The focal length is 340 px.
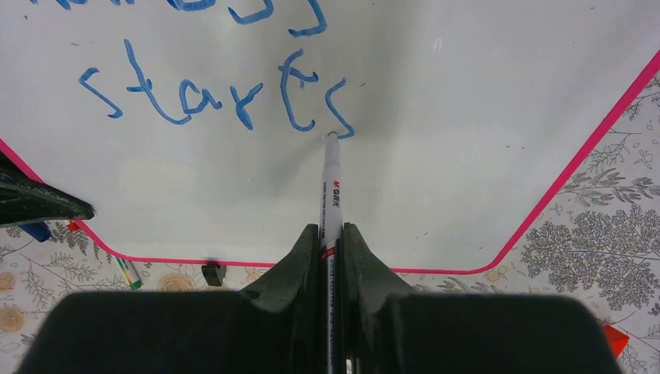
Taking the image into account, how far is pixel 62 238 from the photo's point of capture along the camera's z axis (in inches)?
13.13

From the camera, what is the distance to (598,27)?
0.138 meters

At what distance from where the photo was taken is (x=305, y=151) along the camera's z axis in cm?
19.8

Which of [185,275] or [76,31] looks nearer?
[76,31]

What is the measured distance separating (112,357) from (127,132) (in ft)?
0.641

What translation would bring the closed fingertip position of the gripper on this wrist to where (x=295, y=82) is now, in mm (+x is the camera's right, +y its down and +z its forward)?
(-18, -71, 14)

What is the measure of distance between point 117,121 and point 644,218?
45.7cm

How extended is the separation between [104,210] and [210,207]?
8.4 cm

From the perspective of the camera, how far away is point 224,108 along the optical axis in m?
0.177

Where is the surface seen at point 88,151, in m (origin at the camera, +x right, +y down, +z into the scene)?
(-0.150, -0.024, 0.205)

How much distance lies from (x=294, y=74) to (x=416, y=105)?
0.206 ft

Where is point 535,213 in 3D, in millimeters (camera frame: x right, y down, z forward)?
(139, 16, 230)

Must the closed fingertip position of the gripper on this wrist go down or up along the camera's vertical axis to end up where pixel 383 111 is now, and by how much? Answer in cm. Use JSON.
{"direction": "up", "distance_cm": 5.9}

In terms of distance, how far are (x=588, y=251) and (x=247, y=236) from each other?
332 mm

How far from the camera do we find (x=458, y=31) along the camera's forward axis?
0.465 feet

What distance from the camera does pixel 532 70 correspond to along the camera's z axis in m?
0.153

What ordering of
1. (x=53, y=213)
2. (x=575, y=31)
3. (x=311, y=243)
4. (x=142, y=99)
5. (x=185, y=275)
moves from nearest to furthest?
(x=311, y=243), (x=575, y=31), (x=142, y=99), (x=53, y=213), (x=185, y=275)

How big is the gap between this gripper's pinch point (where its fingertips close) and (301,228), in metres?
0.114

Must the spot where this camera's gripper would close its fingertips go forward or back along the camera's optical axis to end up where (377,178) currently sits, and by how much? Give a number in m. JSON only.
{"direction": "forward", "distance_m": 0.063}

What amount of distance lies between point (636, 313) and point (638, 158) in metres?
0.158

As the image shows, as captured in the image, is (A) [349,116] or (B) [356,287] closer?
(B) [356,287]

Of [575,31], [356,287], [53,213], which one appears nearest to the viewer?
[356,287]

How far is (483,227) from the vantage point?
24.6 centimetres

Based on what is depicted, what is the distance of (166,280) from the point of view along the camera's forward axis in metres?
0.338

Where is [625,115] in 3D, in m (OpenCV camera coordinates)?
(0.282, -0.073, 0.321)

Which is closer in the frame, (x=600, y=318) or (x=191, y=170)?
(x=191, y=170)

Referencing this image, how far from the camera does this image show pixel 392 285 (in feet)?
0.274
